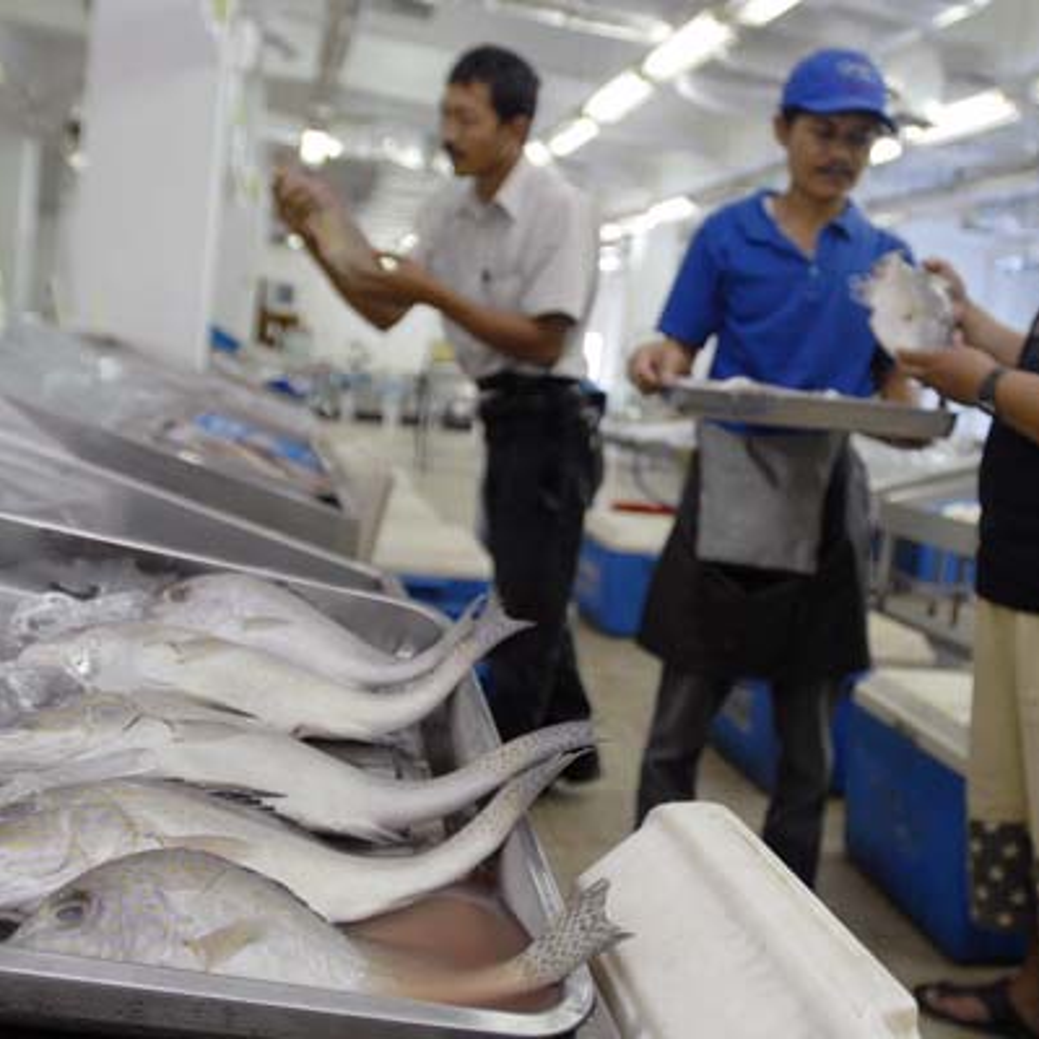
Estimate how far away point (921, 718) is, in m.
2.65
